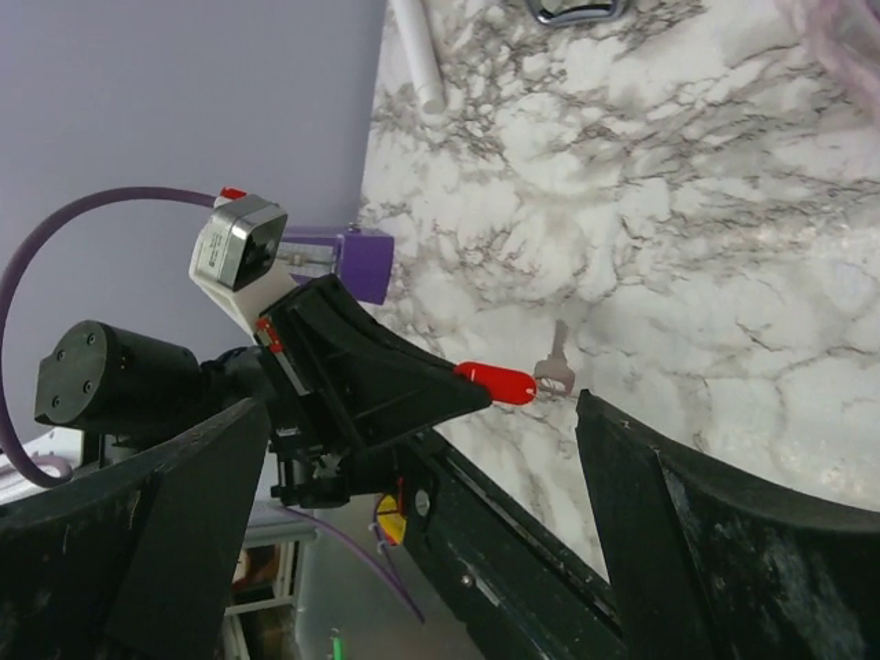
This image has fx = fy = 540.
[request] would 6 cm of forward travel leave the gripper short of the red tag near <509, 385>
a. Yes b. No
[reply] a. Yes
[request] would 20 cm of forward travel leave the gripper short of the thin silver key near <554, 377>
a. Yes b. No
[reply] b. No
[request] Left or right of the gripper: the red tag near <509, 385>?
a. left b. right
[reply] b. right
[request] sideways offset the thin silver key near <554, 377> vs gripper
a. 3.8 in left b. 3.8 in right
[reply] b. 3.8 in right
